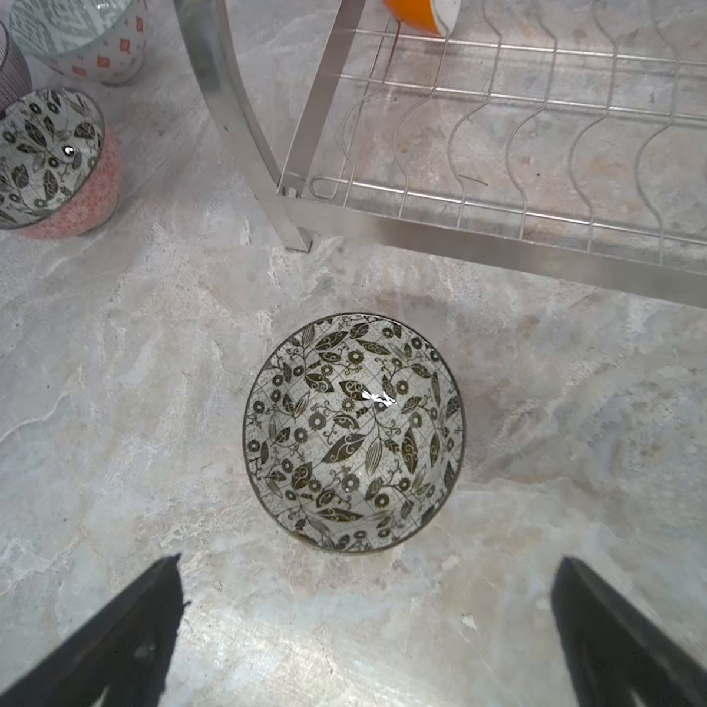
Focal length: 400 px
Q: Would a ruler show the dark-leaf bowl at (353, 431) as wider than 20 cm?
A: No
